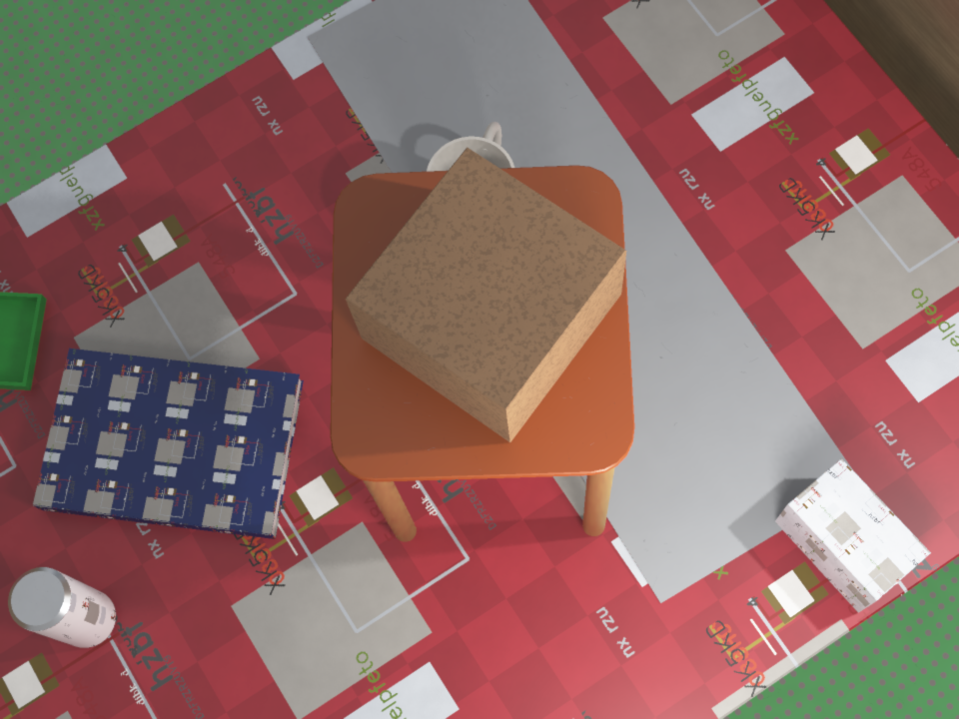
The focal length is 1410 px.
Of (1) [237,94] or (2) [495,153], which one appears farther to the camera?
(1) [237,94]

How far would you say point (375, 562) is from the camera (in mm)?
1300

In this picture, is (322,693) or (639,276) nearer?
(322,693)

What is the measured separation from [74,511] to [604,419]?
56.9 cm

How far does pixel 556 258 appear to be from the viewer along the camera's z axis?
951 millimetres

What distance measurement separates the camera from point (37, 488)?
1.316 m

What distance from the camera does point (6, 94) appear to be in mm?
2501

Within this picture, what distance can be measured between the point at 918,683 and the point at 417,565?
44.22 inches

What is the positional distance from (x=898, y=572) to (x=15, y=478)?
81.3cm

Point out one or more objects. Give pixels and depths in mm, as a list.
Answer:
- can (61, 607): 1167 mm
- box (851, 535): 1205 mm

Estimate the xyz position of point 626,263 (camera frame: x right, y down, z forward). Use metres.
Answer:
(0.144, -0.094, 1.376)

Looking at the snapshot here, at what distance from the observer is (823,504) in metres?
1.215

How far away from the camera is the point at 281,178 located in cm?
142.5

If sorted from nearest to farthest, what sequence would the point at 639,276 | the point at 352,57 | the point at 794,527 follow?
the point at 794,527 → the point at 639,276 → the point at 352,57

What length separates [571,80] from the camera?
56.68 inches

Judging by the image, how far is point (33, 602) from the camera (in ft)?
3.838

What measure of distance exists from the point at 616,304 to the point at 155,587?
0.546 meters

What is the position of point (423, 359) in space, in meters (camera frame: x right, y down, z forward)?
(-0.038, 0.000, 0.953)
